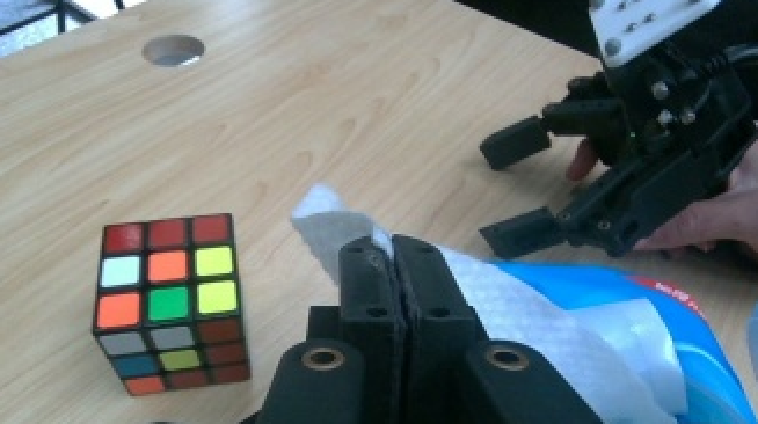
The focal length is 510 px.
width of the colour puzzle cube in millimeters? Number only. -> 54
